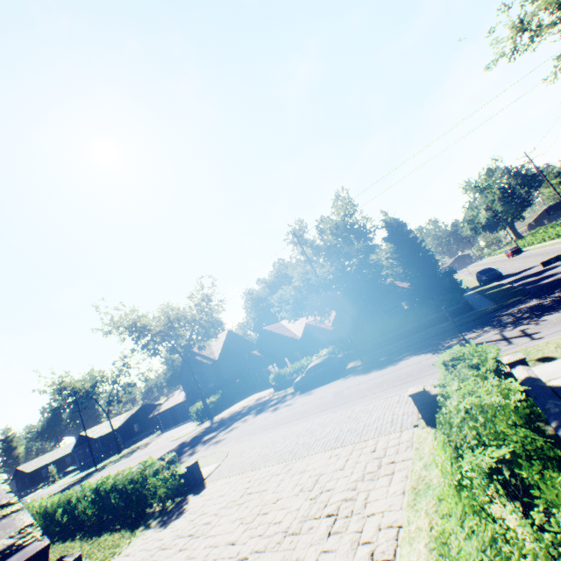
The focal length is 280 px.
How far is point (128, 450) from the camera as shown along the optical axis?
47.9m

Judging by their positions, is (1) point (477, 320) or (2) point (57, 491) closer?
(1) point (477, 320)

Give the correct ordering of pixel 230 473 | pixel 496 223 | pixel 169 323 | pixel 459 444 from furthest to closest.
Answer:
pixel 496 223 > pixel 169 323 > pixel 230 473 > pixel 459 444

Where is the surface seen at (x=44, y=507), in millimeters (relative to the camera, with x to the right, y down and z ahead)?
(-14383, 13849, 17078)

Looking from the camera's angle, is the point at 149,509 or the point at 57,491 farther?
the point at 57,491

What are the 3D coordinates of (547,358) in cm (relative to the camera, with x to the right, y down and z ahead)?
(766, 225, 805)

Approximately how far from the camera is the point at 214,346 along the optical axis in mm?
50062

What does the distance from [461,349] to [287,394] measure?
19.9 metres

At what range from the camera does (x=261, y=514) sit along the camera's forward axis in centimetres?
756

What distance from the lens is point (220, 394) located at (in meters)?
39.4

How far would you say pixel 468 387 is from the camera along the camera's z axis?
483 cm

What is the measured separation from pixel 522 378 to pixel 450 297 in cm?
1726

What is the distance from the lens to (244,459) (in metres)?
12.7

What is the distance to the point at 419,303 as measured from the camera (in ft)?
78.3

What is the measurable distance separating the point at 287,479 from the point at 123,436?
6690 cm

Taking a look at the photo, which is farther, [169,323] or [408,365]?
[169,323]

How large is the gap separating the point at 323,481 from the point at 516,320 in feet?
39.6

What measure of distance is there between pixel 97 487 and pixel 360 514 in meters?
14.9

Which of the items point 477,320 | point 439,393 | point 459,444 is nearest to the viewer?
point 459,444

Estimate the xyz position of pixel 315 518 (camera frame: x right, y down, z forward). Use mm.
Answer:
(781, 5369, 6328)

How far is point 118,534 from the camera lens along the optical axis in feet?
36.8

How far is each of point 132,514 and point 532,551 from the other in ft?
54.1

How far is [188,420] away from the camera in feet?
160
